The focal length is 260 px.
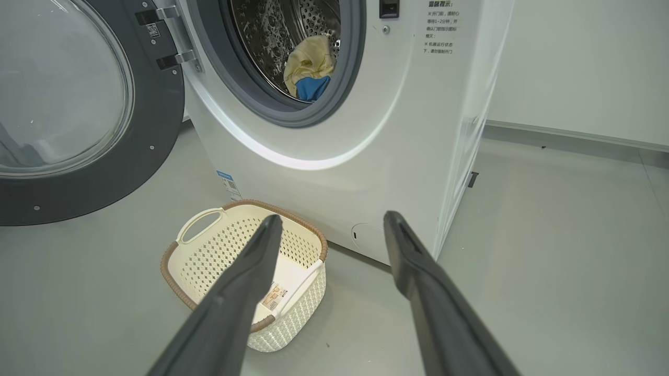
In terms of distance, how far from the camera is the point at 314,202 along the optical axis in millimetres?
527

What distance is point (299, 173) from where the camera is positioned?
496 millimetres

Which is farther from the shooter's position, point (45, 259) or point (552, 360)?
point (45, 259)

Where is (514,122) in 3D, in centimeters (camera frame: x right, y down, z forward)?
(58.8, -21.4, 82.5)

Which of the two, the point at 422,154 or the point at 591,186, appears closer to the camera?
the point at 422,154

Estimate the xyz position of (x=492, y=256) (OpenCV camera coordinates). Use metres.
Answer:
(0.340, 0.143, 0.545)

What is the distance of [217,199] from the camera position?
0.824 meters

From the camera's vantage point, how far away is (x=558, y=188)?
0.682 meters

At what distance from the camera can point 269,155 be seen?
1.728 ft

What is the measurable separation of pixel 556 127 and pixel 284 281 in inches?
35.61

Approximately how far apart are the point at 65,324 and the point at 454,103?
0.842m

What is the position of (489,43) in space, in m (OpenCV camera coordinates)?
(0.178, -0.165, 0.287)

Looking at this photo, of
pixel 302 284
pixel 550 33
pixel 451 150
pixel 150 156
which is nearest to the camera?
pixel 451 150

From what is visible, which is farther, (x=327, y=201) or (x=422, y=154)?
(x=327, y=201)

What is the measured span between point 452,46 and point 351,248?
41.9 centimetres

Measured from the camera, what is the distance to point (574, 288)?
1.540ft

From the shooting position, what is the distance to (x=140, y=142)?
452mm

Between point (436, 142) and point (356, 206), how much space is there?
196mm

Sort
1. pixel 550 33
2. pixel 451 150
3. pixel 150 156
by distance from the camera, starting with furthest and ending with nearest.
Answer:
pixel 550 33
pixel 150 156
pixel 451 150

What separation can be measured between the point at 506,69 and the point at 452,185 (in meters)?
0.623

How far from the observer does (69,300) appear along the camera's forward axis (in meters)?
0.576

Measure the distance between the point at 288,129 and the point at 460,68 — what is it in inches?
11.92

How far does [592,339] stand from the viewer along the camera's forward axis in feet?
1.310
